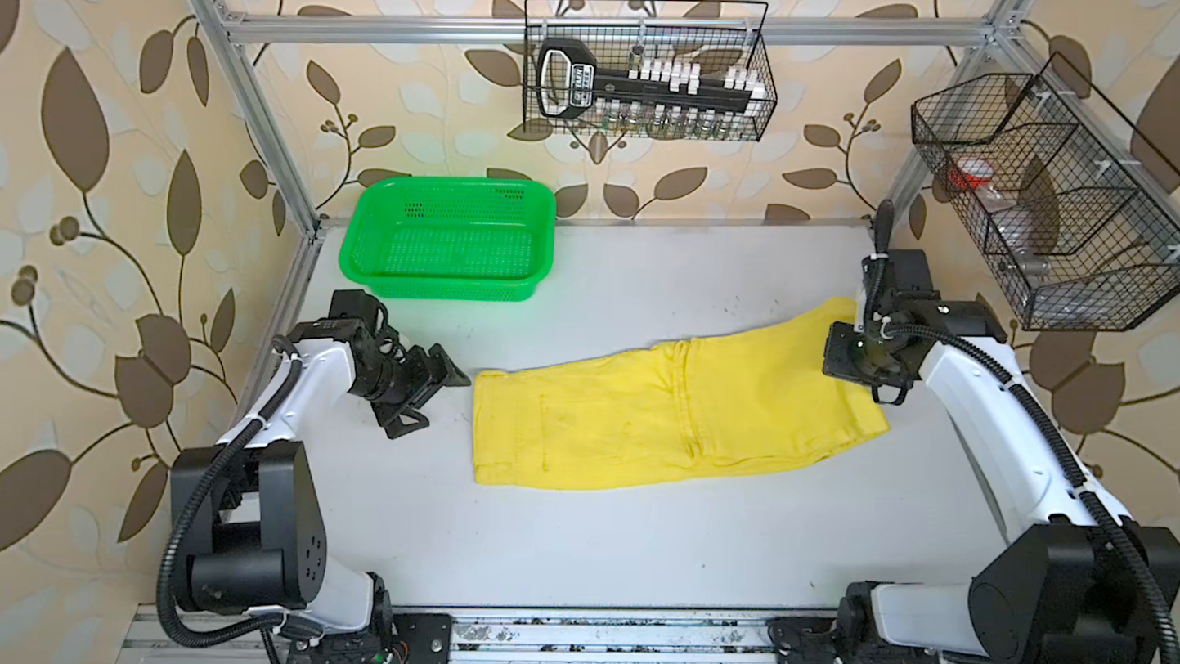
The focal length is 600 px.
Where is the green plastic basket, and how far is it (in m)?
(410, 237), 1.205 m
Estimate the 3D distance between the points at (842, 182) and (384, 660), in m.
1.12
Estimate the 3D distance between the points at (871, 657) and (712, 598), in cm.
18.8
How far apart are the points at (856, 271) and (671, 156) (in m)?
0.43
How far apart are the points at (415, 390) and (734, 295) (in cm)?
62.1
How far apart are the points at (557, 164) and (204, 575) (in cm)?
88.1
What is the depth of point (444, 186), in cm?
117.3
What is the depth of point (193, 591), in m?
0.44
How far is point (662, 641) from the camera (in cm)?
76.8
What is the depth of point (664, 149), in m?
1.13
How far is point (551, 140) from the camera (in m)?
1.11
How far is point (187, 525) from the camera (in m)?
0.40
